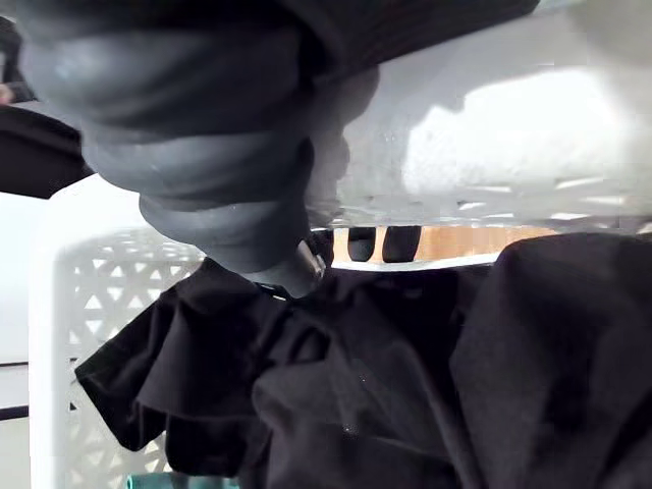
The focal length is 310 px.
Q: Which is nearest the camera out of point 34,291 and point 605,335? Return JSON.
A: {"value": "point 605,335"}
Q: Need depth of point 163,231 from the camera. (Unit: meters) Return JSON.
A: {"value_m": 0.063}
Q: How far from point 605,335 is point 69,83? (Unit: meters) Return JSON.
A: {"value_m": 0.141}
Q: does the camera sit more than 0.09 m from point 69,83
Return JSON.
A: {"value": false}
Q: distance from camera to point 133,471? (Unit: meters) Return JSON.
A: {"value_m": 0.186}
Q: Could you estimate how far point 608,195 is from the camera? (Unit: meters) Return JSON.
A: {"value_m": 0.060}
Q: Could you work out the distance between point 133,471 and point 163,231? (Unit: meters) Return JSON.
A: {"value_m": 0.201}
